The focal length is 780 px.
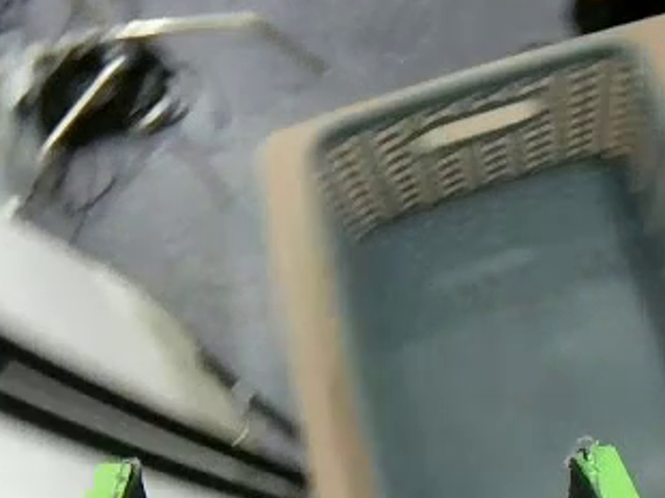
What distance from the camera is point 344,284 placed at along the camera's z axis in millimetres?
461

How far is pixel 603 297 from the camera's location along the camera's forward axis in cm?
51.8

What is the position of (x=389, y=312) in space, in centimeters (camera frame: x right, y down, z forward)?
(4.0, 4.5, 55.8)

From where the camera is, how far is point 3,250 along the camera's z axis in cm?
129.2

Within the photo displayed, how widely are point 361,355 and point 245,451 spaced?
0.870 ft

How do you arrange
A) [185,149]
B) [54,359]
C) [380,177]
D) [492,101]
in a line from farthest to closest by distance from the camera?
[185,149], [380,177], [492,101], [54,359]

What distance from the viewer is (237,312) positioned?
1.590 meters

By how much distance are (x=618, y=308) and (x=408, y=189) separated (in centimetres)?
17.2

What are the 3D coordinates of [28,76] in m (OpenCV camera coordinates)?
(-0.835, -0.468, 1.998)

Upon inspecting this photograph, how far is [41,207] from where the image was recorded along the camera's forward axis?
1892mm

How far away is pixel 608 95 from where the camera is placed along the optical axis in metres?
0.501

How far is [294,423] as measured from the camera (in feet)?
4.735

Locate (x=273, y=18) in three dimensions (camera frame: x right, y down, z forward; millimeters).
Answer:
(-155, -580, 1913)

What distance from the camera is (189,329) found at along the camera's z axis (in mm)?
1609

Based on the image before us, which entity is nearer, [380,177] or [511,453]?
[511,453]

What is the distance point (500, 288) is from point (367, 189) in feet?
0.384

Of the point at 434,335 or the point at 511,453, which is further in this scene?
the point at 434,335

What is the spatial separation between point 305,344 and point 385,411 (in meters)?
0.108

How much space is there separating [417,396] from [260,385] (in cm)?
101.0

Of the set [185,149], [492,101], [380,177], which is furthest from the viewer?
[185,149]

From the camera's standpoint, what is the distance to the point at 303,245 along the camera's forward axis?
1.979 feet

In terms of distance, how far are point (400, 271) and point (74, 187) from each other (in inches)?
58.95
